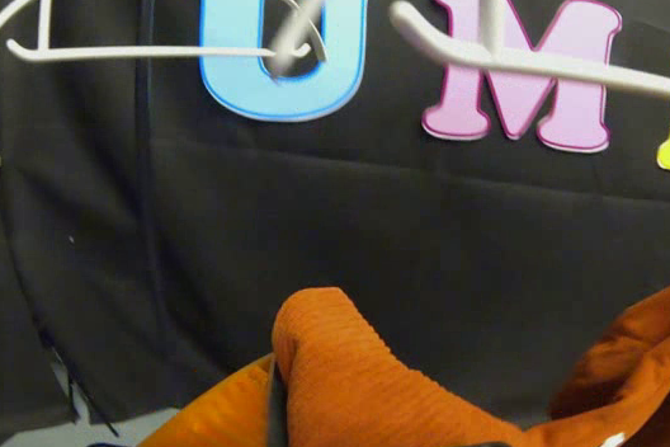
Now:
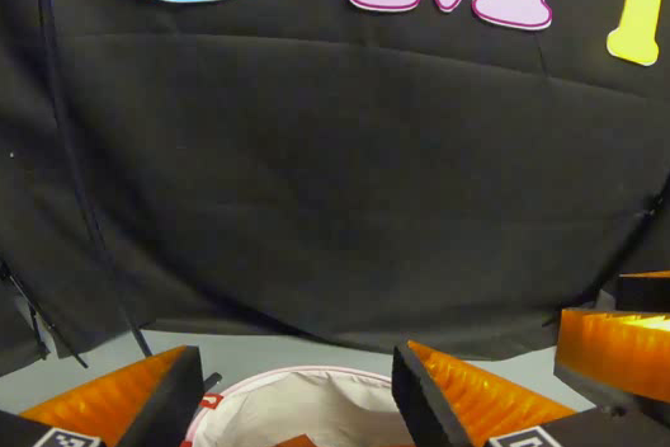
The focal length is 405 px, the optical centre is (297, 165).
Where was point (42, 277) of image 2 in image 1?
[85, 353]
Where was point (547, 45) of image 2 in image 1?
[603, 163]
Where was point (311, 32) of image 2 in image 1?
[384, 157]
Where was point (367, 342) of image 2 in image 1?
hidden
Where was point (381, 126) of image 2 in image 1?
[443, 245]
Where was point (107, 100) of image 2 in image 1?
[177, 202]
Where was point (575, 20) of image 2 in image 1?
[629, 136]
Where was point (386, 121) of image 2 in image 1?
[448, 241]
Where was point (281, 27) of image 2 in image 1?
[355, 151]
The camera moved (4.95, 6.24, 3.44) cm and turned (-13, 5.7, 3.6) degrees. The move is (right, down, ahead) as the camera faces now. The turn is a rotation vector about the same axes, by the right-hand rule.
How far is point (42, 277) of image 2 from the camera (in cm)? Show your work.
Match in image 1: (85, 353)
Lens distortion: too large to triangulate
Depth ≈ 85.0 cm
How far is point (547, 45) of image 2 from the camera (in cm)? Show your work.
Match in image 1: (603, 163)
Lens distortion: too large to triangulate
Depth ≈ 54.3 cm
